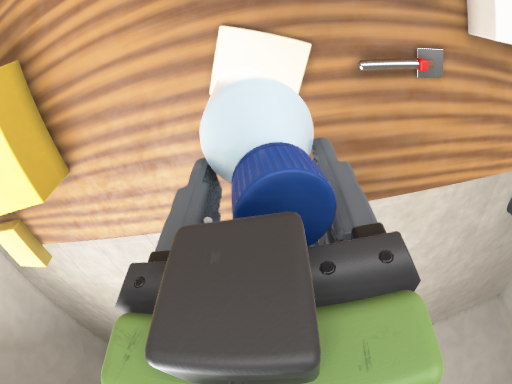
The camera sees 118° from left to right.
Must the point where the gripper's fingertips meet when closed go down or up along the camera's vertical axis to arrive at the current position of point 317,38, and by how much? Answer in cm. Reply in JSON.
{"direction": "up", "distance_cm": 24.8}

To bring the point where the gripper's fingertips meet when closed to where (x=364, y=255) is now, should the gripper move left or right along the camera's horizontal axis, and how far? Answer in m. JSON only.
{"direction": "right", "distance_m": 0.026}

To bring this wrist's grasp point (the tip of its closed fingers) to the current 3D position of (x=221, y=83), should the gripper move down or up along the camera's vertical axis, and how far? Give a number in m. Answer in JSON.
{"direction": "up", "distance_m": 0.058}

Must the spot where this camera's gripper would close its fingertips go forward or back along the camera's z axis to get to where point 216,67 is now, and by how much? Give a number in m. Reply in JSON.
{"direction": "forward", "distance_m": 0.235}

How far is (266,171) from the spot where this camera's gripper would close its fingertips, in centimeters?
9.2

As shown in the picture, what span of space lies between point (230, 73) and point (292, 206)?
0.16 m

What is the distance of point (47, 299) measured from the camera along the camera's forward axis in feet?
9.49

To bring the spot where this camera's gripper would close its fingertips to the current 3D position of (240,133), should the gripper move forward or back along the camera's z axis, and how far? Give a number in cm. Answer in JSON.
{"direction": "back", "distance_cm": 5.8}

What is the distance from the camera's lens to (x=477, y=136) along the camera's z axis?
456mm

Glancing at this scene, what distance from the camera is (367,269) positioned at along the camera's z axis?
62 millimetres

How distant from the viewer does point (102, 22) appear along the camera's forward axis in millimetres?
327

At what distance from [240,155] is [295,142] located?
0.074ft

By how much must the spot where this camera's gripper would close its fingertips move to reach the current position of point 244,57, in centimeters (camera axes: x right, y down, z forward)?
(-2.5, -21.2, 22.5)

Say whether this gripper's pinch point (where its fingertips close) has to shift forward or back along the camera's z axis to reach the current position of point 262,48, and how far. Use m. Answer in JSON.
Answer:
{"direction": "forward", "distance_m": 0.215}

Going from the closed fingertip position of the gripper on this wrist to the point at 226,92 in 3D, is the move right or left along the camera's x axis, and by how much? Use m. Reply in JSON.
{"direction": "left", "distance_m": 0.020}

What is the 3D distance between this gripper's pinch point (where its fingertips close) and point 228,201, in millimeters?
435

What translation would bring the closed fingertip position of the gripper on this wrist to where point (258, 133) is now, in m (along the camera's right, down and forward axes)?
(-0.004, -0.006, -0.062)

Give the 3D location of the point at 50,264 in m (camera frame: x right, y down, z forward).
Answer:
(-2.473, 0.873, 2.199)

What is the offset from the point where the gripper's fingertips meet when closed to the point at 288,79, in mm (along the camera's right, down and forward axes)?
(52, -181, 249)

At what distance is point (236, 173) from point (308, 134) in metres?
0.05
